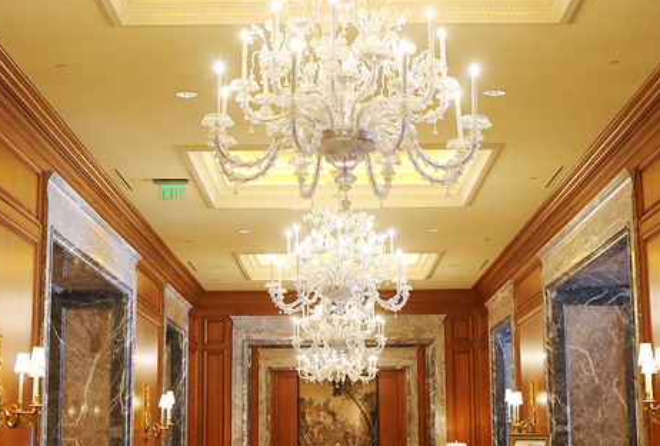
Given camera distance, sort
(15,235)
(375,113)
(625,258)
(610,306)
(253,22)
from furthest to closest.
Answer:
(610,306) > (625,258) > (15,235) > (253,22) > (375,113)

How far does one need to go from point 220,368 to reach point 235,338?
0.59 metres

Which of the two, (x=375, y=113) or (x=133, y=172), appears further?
(x=133, y=172)

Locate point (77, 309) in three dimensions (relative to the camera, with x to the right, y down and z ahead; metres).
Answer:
(-2.94, 1.00, 13.03)

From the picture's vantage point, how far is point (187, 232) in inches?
560

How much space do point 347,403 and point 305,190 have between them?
875 inches

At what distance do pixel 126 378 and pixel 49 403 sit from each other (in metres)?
1.15

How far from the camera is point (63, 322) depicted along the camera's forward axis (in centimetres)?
1308

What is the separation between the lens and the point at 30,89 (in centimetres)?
814

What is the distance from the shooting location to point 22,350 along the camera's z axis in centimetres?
857

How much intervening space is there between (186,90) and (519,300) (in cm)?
810

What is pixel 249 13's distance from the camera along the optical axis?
6883 millimetres

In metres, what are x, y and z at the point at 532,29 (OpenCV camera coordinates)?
(1.29, -1.24, 7.03)

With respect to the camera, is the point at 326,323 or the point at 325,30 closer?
the point at 325,30

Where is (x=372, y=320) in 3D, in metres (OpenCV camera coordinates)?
(0.50, 1.17, 13.30)

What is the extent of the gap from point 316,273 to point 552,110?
2.85 m

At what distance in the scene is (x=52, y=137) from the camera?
360 inches

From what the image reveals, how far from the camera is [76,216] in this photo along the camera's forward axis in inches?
413

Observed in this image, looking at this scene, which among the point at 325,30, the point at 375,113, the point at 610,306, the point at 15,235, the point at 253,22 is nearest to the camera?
the point at 375,113

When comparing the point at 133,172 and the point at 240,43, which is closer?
the point at 240,43

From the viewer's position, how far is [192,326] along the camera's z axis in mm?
19698

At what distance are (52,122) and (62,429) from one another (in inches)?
190

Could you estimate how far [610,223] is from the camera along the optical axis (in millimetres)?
9959
